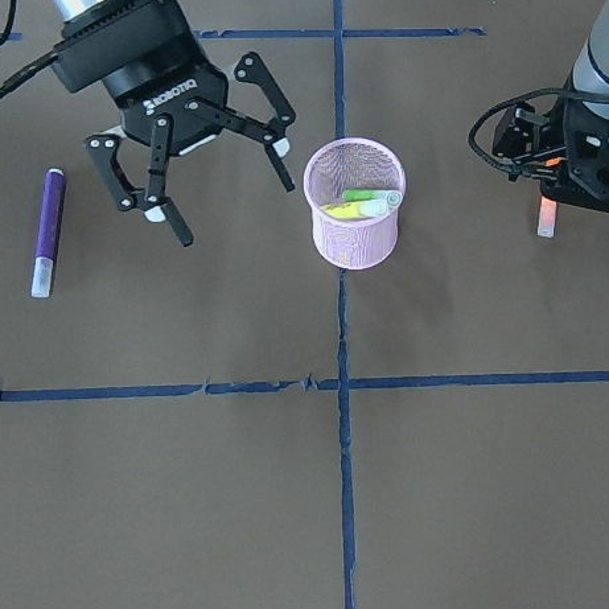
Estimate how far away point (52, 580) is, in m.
0.755
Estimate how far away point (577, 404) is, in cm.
83.8
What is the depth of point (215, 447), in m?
0.807
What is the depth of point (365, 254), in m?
0.867
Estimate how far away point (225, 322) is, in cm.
85.4
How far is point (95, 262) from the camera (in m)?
0.876
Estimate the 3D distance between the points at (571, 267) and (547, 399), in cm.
13.7
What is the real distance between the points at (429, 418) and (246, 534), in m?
0.189
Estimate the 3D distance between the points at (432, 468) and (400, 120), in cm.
36.6
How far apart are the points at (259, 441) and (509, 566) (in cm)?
24.2
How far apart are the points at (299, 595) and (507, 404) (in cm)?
24.7
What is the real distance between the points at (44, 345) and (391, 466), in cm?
34.0
